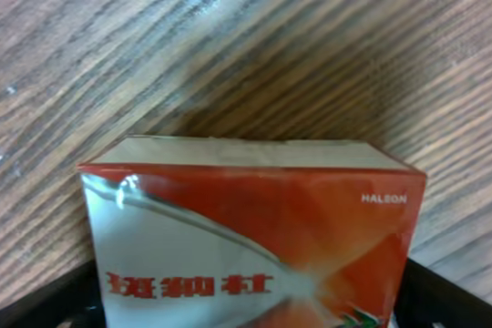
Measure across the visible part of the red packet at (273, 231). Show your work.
True span ≈ 6.8 cm
Edge pixels: (92, 231), (412, 231)
Span in pixels = 412 - 92 = 320 px
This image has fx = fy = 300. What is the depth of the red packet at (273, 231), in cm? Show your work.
Depth = focal length * true span / span in pixels = 300 * 6.8 / 320 = 6.4 cm
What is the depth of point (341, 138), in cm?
8.7
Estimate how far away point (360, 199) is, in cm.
6.1
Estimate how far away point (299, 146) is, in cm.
7.9
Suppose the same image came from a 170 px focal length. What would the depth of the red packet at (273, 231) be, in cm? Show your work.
Depth = focal length * true span / span in pixels = 170 * 6.8 / 320 = 3.6 cm
